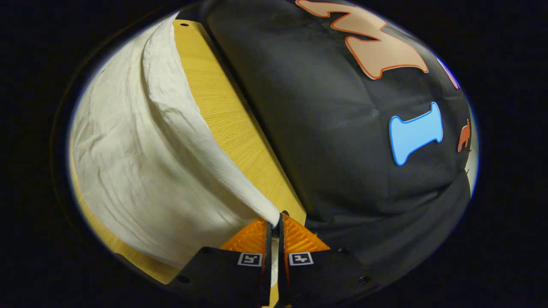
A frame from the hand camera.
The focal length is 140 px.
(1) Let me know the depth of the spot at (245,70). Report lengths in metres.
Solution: 0.27 m
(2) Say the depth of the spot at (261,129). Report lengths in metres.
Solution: 0.37 m
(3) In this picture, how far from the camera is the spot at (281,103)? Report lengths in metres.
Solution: 0.30 m
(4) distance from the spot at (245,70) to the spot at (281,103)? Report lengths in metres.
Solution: 0.14 m
